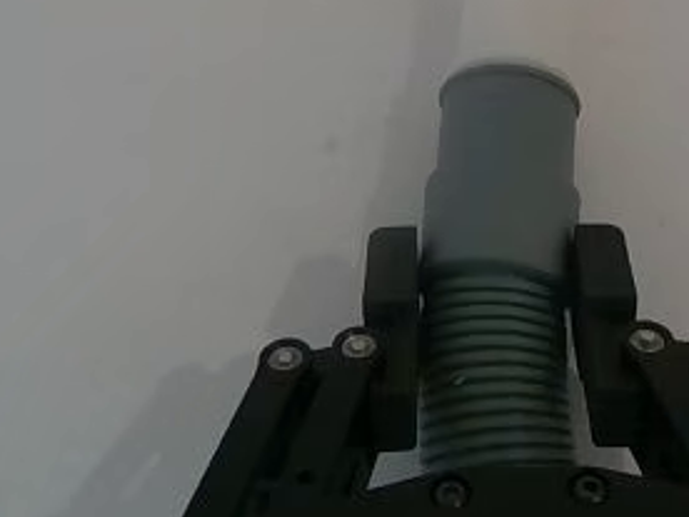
Do you think point (635, 373) or point (126, 158) is closer to the camera?
Answer:
Point (635, 373)
What distance separates point (475, 196) from the camera? (in cm)
Answer:
About 15.0cm
the depth at point (630, 103)? (in cm)
Answer:
About 16.5cm
If I'm looking through this camera, how far away is point (405, 503)? (in cm)
Answer:
About 10.4cm
the depth at point (28, 116)? (in cm)
Answer:
About 18.6cm
Is the gap between the camera and point (53, 423) smaller than 9cm?
Answer:
No
Distance from point (28, 116) to point (635, 373)? (in cm)
Answer:
About 11.8cm
